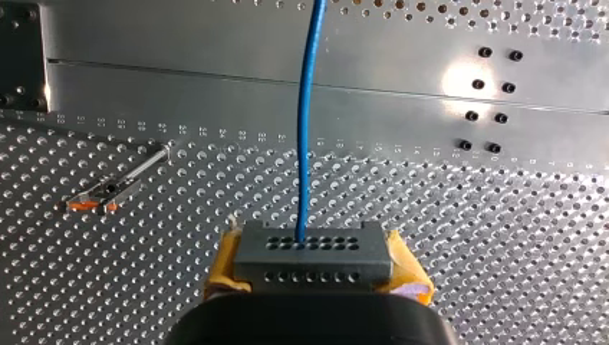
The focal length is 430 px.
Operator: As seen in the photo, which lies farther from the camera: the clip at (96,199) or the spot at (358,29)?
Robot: the spot at (358,29)
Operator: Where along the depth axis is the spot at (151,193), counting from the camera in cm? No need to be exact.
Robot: 45 cm
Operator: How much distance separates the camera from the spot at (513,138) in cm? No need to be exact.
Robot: 44 cm
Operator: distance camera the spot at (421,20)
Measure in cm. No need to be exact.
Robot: 41 cm
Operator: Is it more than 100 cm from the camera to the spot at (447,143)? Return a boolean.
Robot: false
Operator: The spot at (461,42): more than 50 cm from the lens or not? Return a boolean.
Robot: false
